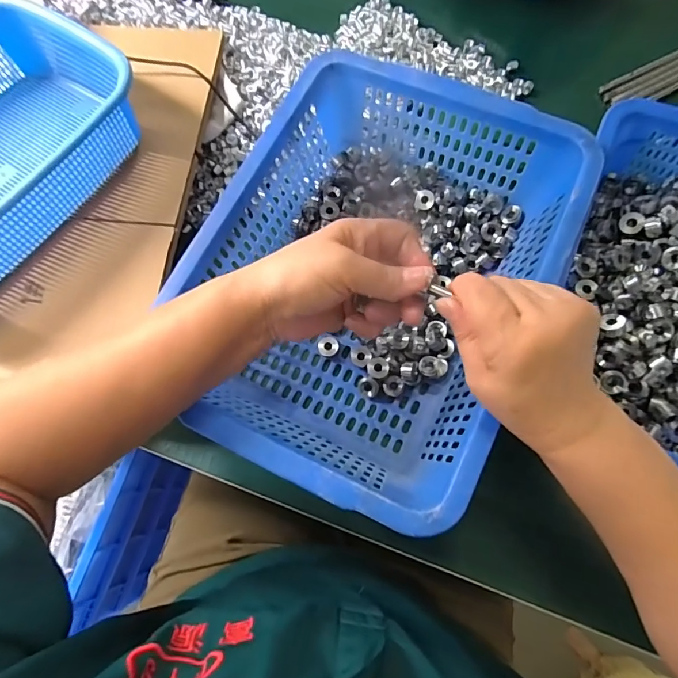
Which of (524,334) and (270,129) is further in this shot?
(270,129)

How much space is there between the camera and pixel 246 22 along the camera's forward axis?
544 mm

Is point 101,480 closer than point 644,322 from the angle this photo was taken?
No

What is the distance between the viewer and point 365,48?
20.92 inches

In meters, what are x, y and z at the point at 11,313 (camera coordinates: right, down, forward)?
(-0.291, -0.022, 0.394)

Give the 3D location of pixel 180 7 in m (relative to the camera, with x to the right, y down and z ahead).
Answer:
(-0.198, -0.414, 0.554)

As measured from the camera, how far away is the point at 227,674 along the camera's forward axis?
0.201 m

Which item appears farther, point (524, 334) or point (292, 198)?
point (292, 198)

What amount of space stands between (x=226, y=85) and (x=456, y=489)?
0.472 metres

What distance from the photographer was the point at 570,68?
20.55 inches

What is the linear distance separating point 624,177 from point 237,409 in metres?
0.434

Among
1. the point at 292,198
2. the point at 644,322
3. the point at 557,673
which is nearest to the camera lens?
the point at 644,322

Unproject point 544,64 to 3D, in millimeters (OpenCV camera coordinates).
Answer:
(244, -326, 528)

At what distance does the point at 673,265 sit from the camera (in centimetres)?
37.5

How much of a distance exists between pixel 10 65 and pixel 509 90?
0.546 m

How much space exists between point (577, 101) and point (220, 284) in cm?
48.3

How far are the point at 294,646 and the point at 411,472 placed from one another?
0.593ft

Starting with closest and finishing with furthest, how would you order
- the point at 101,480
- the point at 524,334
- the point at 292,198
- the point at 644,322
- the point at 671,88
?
1. the point at 524,334
2. the point at 644,322
3. the point at 292,198
4. the point at 671,88
5. the point at 101,480

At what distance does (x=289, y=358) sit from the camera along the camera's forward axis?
1.450ft

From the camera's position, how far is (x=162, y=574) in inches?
20.10

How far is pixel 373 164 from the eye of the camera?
464 mm

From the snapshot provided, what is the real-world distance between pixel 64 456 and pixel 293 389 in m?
0.208

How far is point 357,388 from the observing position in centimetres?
43.0
